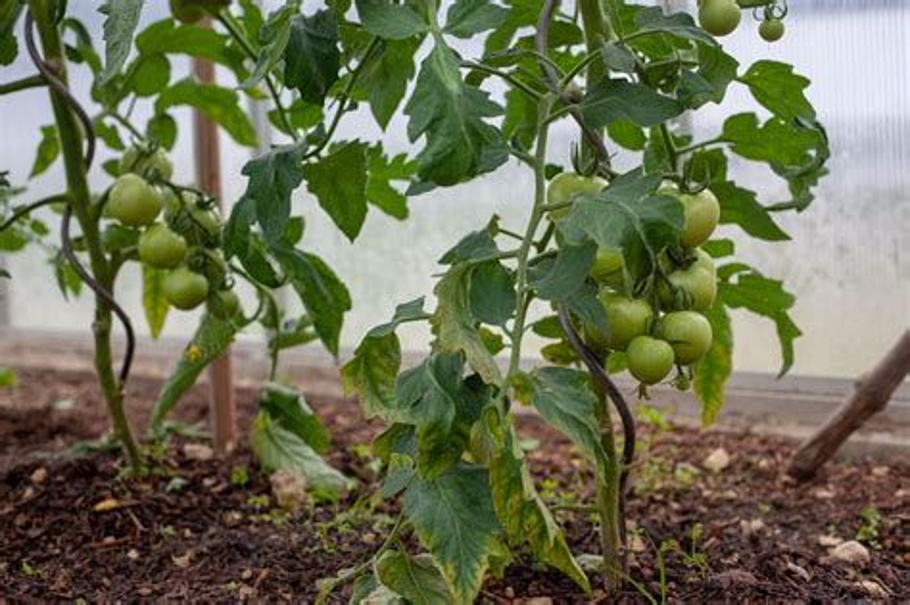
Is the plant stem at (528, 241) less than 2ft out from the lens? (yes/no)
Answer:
no
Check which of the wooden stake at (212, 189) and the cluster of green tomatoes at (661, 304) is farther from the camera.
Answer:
The wooden stake is the farther one.
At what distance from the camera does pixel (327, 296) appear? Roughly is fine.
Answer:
Approximately 7ft.
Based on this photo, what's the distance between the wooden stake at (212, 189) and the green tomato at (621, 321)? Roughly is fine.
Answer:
Around 4ft, point to point.
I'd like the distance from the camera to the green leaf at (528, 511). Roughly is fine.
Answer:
About 5ft.
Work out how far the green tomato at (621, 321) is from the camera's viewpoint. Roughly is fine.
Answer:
It's 5ft away.
